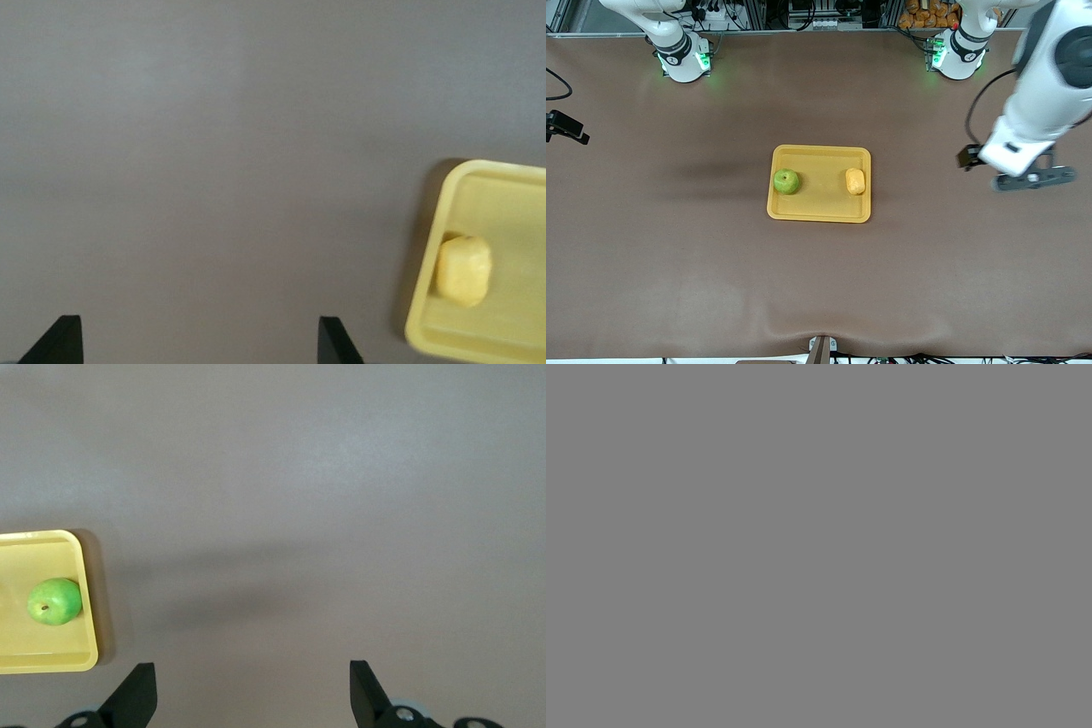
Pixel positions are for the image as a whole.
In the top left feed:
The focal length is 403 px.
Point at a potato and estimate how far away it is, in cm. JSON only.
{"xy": [464, 270], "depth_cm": 47.1}
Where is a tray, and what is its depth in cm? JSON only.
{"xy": [513, 198], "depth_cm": 48.4}
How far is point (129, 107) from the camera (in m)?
0.552
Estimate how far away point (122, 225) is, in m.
0.587
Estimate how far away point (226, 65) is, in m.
0.518
